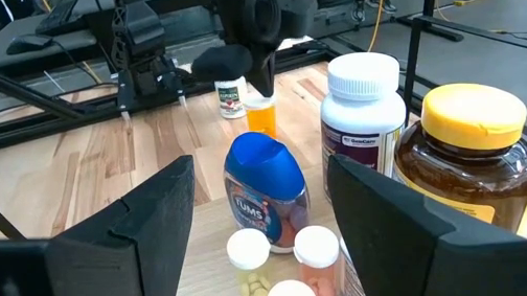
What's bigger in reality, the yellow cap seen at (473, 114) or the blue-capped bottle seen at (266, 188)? The blue-capped bottle
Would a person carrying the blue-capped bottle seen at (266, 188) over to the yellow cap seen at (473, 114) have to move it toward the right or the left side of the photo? Right
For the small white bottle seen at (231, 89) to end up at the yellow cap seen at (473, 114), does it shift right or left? Right
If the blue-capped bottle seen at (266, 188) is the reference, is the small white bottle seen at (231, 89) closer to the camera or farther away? Farther
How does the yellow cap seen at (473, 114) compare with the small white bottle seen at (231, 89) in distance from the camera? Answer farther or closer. Closer
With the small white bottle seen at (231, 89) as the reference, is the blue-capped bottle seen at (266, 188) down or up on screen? Down
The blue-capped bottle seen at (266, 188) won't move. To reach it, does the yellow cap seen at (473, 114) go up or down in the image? Down
